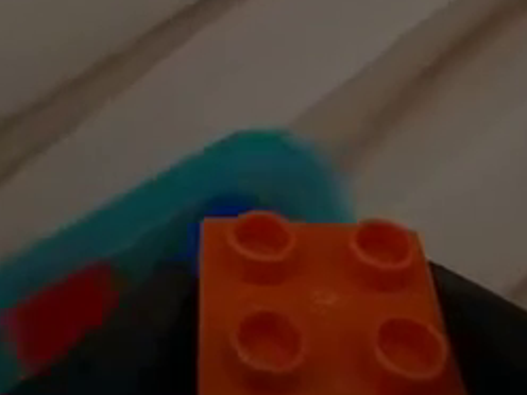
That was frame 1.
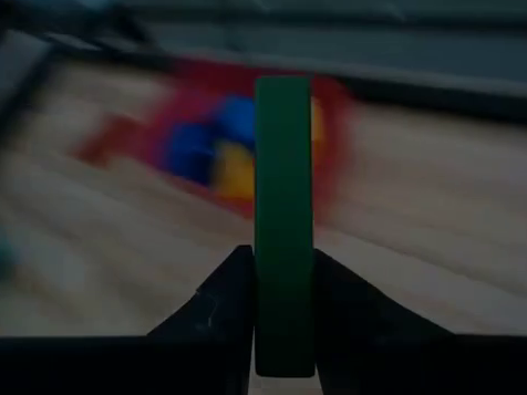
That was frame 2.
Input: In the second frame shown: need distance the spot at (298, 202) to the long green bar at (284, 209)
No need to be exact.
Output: Approx. 4 mm
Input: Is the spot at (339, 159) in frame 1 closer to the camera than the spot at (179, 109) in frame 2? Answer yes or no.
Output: Yes
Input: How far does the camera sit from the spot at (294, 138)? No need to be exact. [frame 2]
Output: Approx. 94 mm
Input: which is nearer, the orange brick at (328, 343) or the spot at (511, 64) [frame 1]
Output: The orange brick at (328, 343)
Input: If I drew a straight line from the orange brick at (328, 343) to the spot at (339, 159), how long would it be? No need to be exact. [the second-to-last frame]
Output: Approx. 163 mm
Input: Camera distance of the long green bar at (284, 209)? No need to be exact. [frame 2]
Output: Approx. 92 mm
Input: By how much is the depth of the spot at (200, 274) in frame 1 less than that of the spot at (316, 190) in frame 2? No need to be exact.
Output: 237 mm
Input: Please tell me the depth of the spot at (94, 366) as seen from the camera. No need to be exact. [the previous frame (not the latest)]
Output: Approx. 68 mm
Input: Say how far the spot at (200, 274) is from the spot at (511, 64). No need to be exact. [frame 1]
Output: Approx. 197 mm
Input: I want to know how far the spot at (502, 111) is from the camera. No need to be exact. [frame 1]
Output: Approx. 248 mm
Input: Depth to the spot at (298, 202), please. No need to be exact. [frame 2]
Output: Approx. 92 mm
